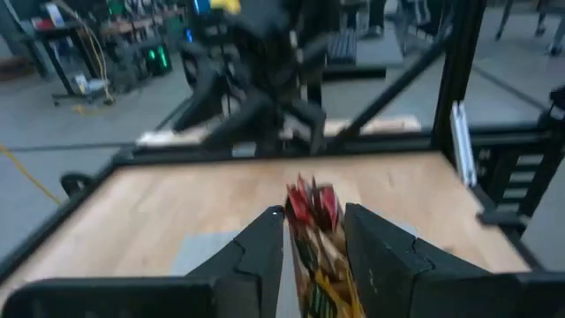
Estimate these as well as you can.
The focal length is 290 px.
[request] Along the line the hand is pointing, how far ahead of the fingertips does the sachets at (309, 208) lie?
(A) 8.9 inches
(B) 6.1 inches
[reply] (A) 8.9 inches
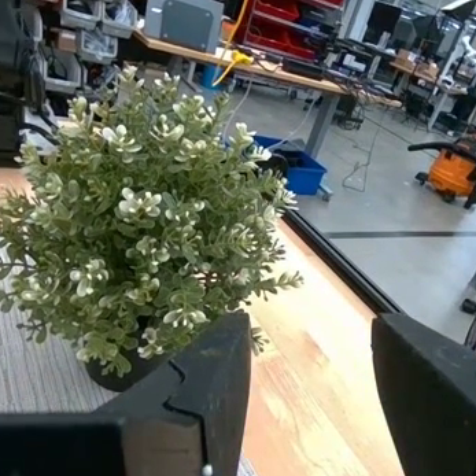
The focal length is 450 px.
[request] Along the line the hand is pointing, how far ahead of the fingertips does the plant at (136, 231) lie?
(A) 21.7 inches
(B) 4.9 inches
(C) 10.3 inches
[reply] (B) 4.9 inches
